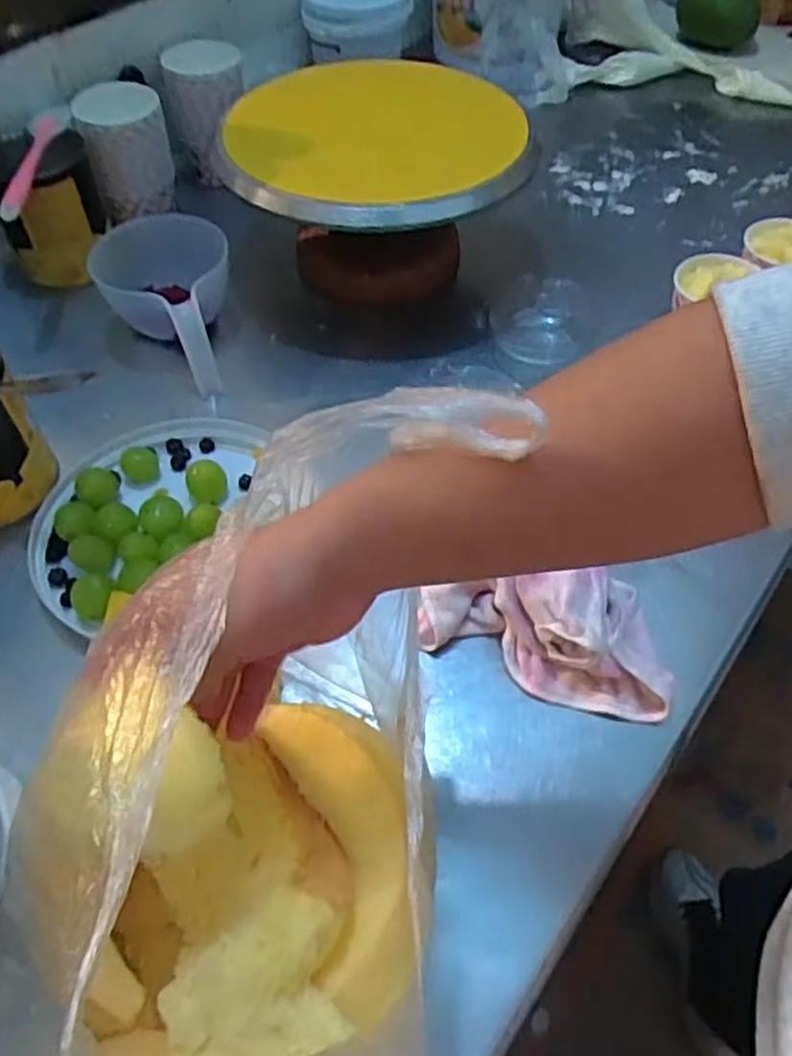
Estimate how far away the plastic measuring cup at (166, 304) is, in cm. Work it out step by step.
Edge pixels: (201, 218), (203, 397)
Actual span ~ 16.2 cm
Apparent span = sqrt((203 - 201)**2 + (397 - 218)**2) = 179 px
Focal length ~ 750 px
Depth = focal length * actual span / apparent span = 750 * 16.2 / 179 = 67.9 cm
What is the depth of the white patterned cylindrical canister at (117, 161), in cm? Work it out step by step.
Edge pixels: (109, 81), (143, 215)
Actual span ~ 13.9 cm
Apparent span = sqrt((143 - 109)**2 + (215 - 81)**2) = 138 px
Depth = focal length * actual span / apparent span = 750 * 13.9 / 138 = 75.5 cm
